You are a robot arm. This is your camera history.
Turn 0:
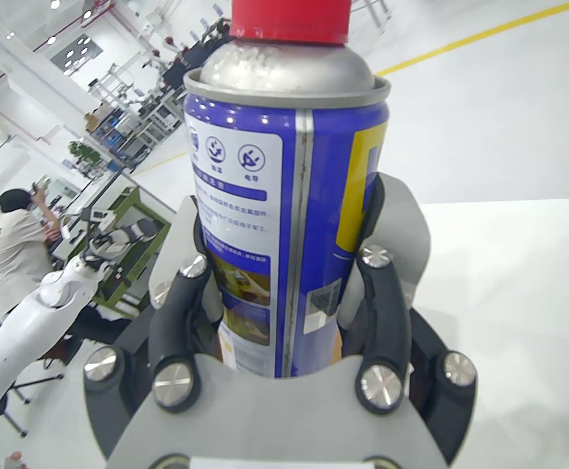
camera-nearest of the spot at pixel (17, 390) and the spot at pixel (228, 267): The spot at pixel (228, 267).
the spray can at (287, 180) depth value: 2.8 inches.
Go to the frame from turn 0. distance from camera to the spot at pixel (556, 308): 13.5 inches.
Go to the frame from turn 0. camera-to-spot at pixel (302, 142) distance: 2.6 inches.
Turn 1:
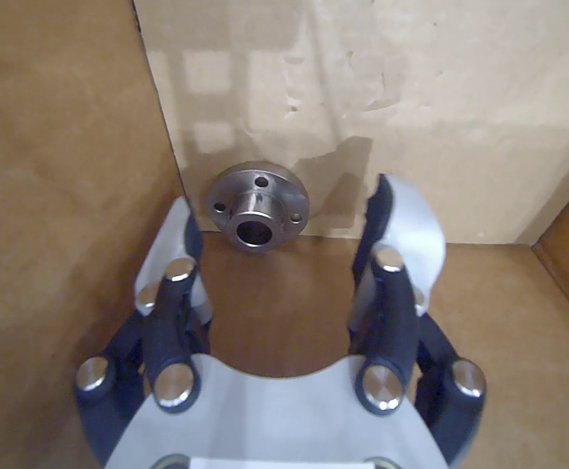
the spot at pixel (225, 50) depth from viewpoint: 4.0 inches.
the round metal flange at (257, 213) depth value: 5.7 inches.
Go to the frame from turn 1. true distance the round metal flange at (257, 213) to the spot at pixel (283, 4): 3.7 inches.
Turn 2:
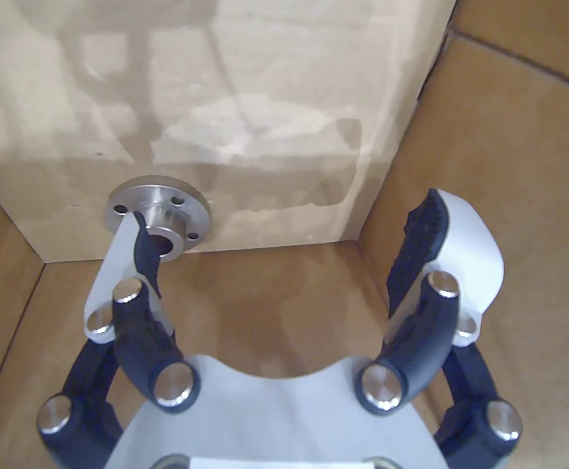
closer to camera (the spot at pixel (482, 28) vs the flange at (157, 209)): The spot at pixel (482, 28).
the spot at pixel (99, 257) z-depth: 7.3 inches.
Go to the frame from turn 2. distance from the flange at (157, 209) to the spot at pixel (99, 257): 3.0 inches.
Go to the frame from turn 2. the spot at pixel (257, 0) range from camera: 3.3 inches.
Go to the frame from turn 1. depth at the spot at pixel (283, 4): 3.5 inches.
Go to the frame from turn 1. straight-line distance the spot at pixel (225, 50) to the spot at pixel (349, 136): 2.7 inches.
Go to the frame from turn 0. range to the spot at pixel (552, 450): 11.4 inches.
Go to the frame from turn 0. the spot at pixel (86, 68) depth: 213.9 inches.
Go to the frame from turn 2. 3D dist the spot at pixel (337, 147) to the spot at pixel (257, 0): 3.0 inches.
